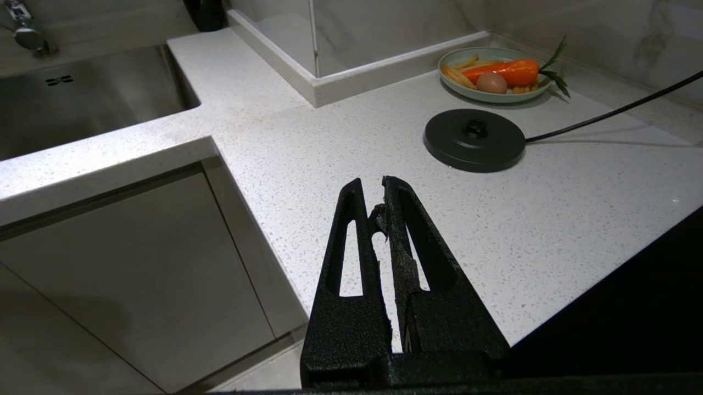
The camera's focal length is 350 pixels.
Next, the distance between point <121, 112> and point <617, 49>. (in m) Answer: 1.103 m.
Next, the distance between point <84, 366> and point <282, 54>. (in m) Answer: 0.775 m.
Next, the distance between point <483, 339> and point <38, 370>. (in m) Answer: 0.945 m.
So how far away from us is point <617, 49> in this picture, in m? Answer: 0.579 m.
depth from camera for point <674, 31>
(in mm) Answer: 512 mm.
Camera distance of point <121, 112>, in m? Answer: 0.927 m.
